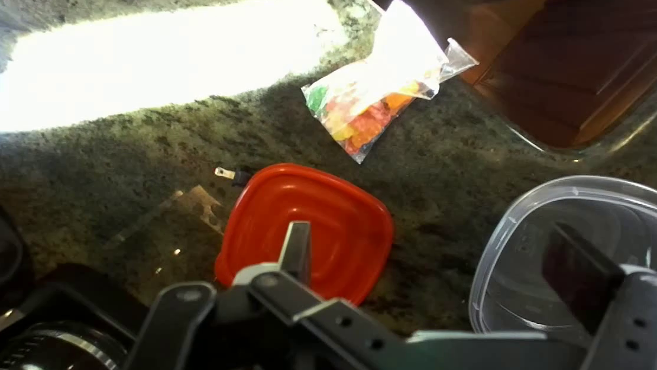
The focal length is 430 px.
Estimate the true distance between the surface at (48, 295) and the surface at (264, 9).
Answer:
approx. 14.5 inches
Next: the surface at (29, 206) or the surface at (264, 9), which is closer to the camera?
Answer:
the surface at (264, 9)
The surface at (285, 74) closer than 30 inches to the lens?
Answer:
yes
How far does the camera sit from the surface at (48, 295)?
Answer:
approx. 18.3 inches
